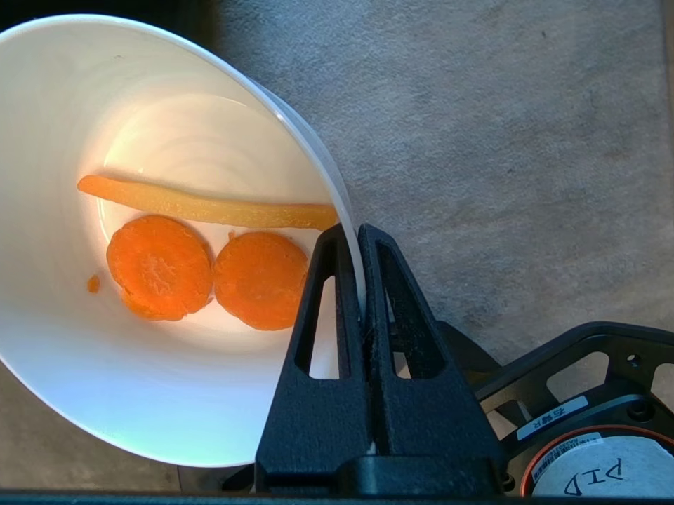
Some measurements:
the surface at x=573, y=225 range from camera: 71.5 cm.
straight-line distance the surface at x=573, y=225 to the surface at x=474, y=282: 17.3 cm.
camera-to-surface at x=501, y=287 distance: 76.1 cm.
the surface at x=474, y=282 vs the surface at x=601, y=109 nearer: The surface at x=601, y=109.
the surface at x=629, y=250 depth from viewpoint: 71.3 cm.
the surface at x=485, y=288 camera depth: 76.4 cm.
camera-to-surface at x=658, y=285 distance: 71.3 cm.
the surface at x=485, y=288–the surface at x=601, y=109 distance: 31.3 cm.
